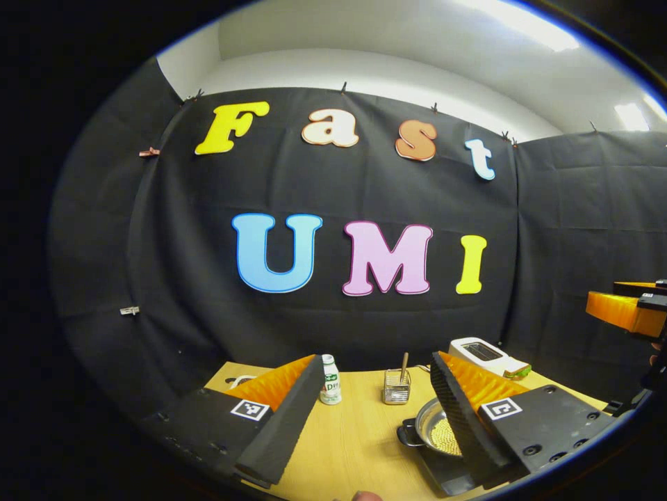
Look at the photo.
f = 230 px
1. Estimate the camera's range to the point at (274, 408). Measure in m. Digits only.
0.074
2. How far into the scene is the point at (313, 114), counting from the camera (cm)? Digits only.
81.9
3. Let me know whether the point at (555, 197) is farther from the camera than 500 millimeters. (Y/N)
Y
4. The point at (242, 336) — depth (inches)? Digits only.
30.1
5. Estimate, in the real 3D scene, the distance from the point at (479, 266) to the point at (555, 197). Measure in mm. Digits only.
628
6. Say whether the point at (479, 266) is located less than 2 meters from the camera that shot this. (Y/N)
Y
